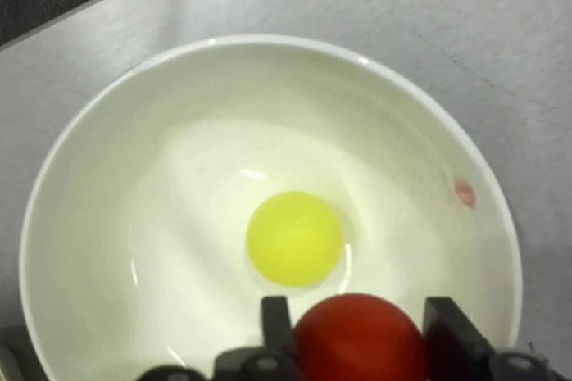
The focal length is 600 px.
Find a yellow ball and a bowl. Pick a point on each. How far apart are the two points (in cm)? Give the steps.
Yellow ball: pixel (293, 240), depth: about 24.2 cm
Bowl: pixel (109, 199), depth: about 26.0 cm
Gap across the image: about 8.0 cm
Depth gap = 26.0 - 24.2 = 1.8 cm
Total distance = sqrt(gap across the image^2 + depth gap^2) = sqrt(8.0^2 + 1.8^2) = 8.2 cm
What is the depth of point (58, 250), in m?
0.247
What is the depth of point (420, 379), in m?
0.161
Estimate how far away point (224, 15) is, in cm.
26.4
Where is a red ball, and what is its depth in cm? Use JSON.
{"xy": [360, 366], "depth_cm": 15.6}
